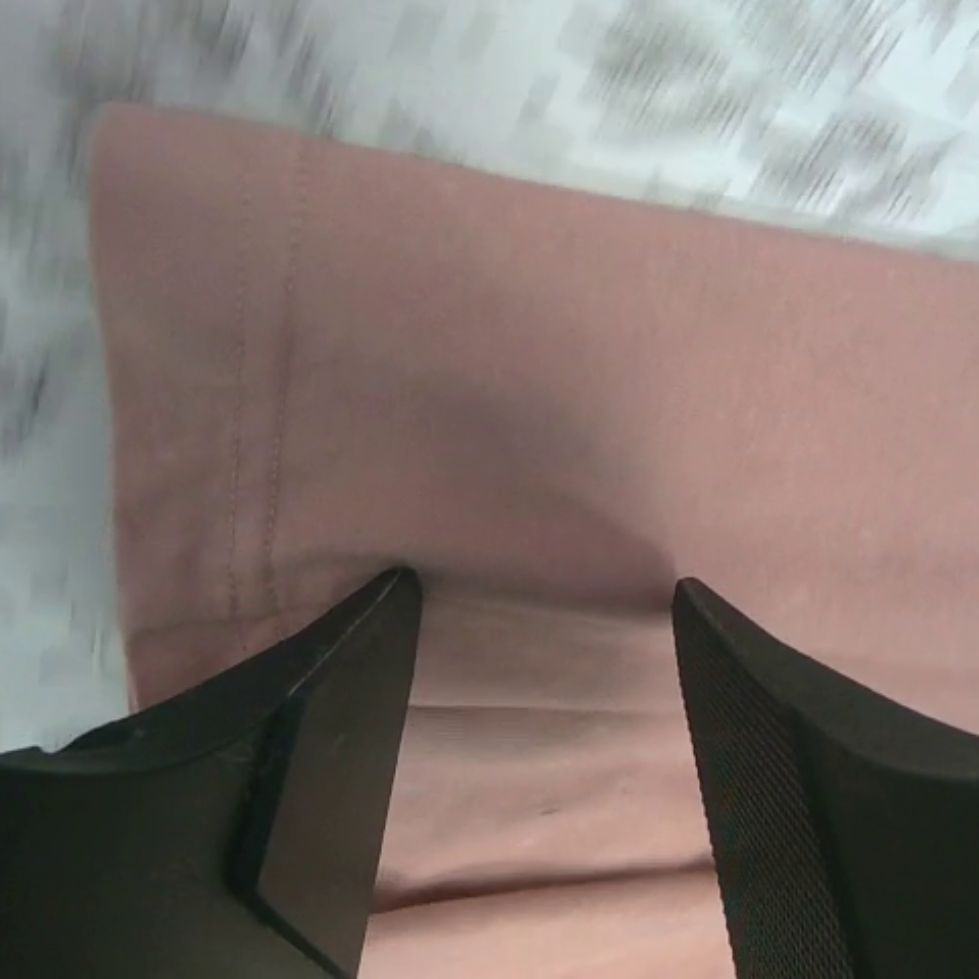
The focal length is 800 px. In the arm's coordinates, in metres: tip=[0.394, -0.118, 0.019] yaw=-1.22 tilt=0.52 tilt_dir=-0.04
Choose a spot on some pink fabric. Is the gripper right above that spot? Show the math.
Pink fabric: at (553, 398)
Spot straight below the gripper: (531, 579)
Error right in the picture: about 0.004 m
Error up in the picture: about 0.036 m
Picture right, in the arm's axes = (cos(yaw), sin(yaw)) = (cos(-1.22), sin(-1.22)) = (0.344, -0.939)
Picture up, in the arm's axes = (-sin(yaw), cos(yaw)) = (0.939, 0.344)
Move = error right * picture right + error up * picture up = 0.004 * (0.344, -0.939) + 0.036 * (0.939, 0.344) = (0.035, 0.009) m
New position = tip + move = (0.394, -0.118) + (0.035, 0.009) = (0.429, -0.109) m
Distance to move = sqrt(0.035^2 + 0.009^2) = 0.036 m
Lined up (within 0.02 m)? 0.036 >= 0.02, so no
